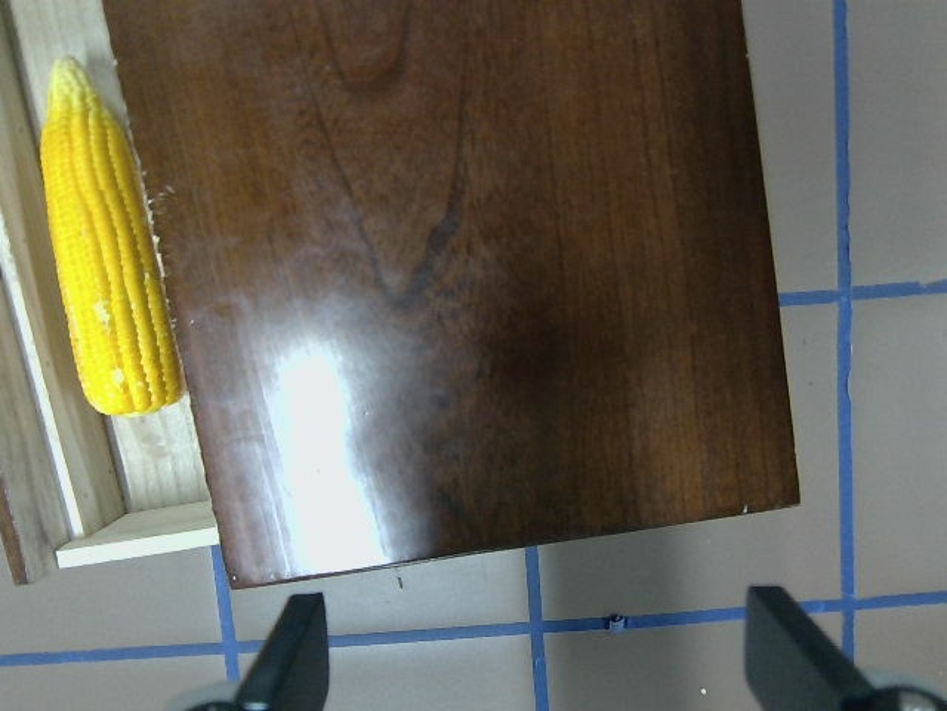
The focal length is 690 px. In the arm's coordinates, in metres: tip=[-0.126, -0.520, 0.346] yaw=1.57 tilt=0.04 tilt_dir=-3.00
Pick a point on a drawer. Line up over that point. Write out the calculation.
Drawer: pixel (96, 488)
Going straight down, the gripper lands at: (510, 464)
Offset right in the picture ≈ -0.250 m
Offset up in the picture ≈ -0.035 m
Picture right, in the arm's axes = (cos(yaw), sin(yaw)) = (cos(1.57), sin(1.57)) = (0.001, 1.000)
Picture up, in the arm's axes = (-sin(yaw), cos(yaw)) = (-1.000, 0.001)
Move = offset right × picture right + offset up × picture up = -0.250 × (0.001, 1.000) + (-0.035) × (-1.000, 0.001) = (0.035, -0.250) m
Target = tip + move = (-0.126, -0.520) + (0.035, -0.250) = (-0.091, -0.770) m
Length of the move = √(0.035² + (-0.250)²) = 0.252 m
Lined up to begin with (within 0.02 m)? 0.252 ≥ 0.02, so no
